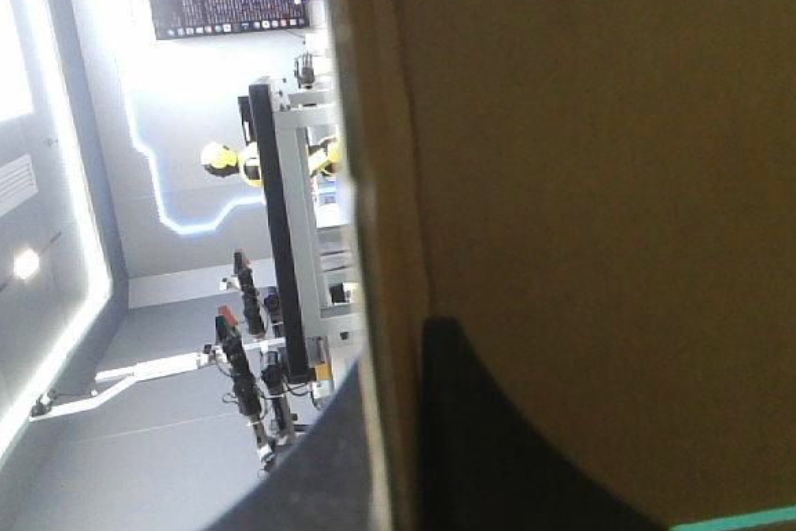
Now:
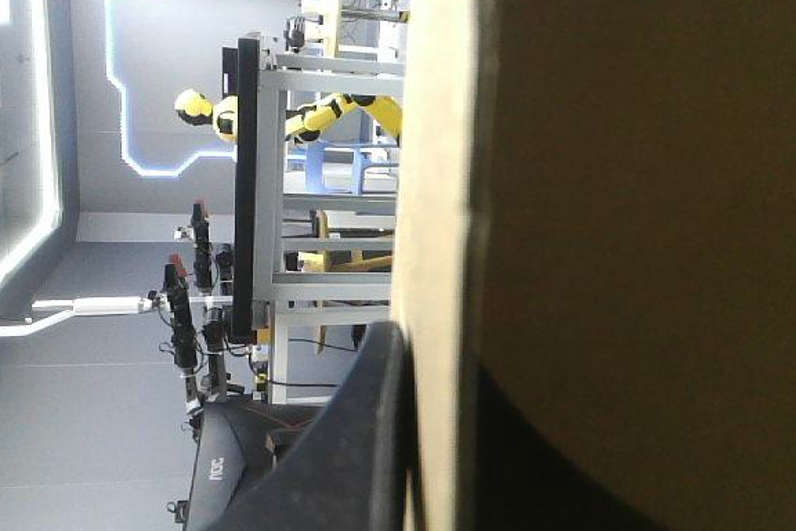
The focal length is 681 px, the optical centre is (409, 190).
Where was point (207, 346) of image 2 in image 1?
[269, 390]
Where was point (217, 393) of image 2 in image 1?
[286, 435]
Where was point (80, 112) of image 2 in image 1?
[113, 183]
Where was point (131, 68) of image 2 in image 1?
[155, 133]
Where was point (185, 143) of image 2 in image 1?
[218, 195]
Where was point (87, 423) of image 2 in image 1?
[167, 485]
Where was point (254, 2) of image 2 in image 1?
[261, 47]
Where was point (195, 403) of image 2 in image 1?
[266, 448]
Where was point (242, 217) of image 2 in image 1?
[281, 258]
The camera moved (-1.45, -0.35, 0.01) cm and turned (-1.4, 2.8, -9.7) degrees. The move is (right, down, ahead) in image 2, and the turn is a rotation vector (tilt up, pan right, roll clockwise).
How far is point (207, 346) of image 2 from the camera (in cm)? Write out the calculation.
Same point in image 1: (269, 390)
Lens distortion: small
With the camera's turn undone = (269, 390) rotated by (1.4, -2.8, 9.7) degrees = (204, 345)
Disparity in x = 204 - 207 = -3 px, too small to triangulate
Depth by eye ~ 277.2 cm
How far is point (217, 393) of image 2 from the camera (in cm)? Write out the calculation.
Same point in image 1: (286, 435)
Lens distortion: small
With the camera's turn undone = (286, 435) rotated by (1.4, -2.8, 9.7) degrees = (214, 392)
Disparity in x = 214 - 217 = -3 px, too small to triangulate
Depth by eye ~ 273.4 cm
